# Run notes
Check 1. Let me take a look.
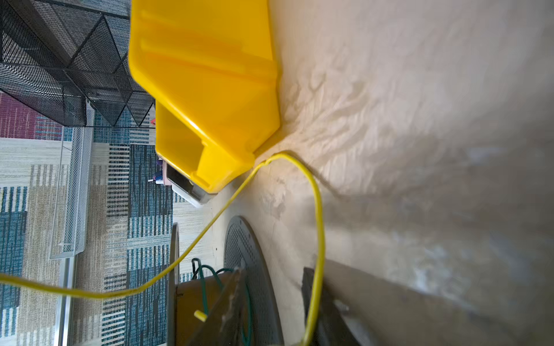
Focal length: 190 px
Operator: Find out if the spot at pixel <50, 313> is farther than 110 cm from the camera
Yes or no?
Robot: no
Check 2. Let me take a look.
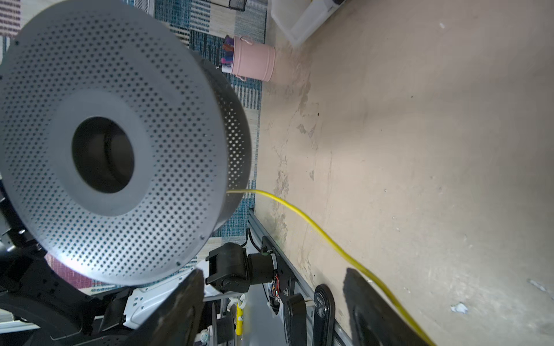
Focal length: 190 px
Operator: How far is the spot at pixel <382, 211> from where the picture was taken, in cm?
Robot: 20.2 cm.
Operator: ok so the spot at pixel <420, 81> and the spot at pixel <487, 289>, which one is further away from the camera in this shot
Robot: The spot at pixel <420, 81> sits farther back.
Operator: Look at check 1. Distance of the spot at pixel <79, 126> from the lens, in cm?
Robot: Close to 64.5 cm.
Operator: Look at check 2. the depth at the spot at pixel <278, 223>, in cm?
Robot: I'd estimate 46.9 cm.
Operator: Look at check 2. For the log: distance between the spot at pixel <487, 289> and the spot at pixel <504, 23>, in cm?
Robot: It's about 16.1 cm.
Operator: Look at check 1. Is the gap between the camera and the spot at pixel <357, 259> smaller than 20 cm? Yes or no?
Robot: yes
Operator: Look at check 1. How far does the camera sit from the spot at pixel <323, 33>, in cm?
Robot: Looks like 8.7 cm.
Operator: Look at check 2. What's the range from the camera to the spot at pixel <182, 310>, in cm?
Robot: Roughly 7.3 cm.
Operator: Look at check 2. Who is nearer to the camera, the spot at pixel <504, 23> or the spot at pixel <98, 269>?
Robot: It's the spot at pixel <504, 23>.
